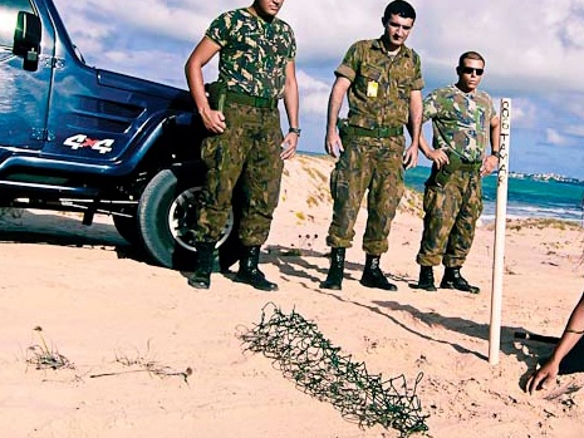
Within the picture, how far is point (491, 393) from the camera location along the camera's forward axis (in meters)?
3.74

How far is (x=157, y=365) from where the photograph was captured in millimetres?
3685

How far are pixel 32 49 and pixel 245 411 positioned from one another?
3532 millimetres

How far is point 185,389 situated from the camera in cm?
345

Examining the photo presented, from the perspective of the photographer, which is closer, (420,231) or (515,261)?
(515,261)

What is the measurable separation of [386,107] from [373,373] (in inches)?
102

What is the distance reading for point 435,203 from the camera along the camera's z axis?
20.7 feet

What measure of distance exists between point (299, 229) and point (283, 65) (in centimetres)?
527

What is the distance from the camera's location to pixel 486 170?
643cm

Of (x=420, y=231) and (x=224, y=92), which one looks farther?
(x=420, y=231)

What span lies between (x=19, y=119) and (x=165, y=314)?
205 centimetres

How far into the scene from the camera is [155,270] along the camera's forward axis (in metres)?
5.86

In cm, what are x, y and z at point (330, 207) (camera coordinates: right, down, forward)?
(64, -19, 1329)

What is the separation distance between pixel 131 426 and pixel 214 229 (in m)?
2.67

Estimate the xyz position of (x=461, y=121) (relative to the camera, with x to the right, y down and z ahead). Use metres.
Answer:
(1.32, -0.76, 6.33)

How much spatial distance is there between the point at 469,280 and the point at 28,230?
4035mm

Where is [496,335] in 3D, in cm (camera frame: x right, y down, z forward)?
(103, 59, 409)

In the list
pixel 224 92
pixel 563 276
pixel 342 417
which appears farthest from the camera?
pixel 563 276

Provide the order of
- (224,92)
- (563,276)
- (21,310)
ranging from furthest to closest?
(563,276)
(224,92)
(21,310)

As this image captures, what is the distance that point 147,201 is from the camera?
592 cm

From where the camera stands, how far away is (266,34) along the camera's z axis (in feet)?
18.1

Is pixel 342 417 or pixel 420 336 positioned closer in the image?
pixel 342 417

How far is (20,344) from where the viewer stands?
12.4 feet
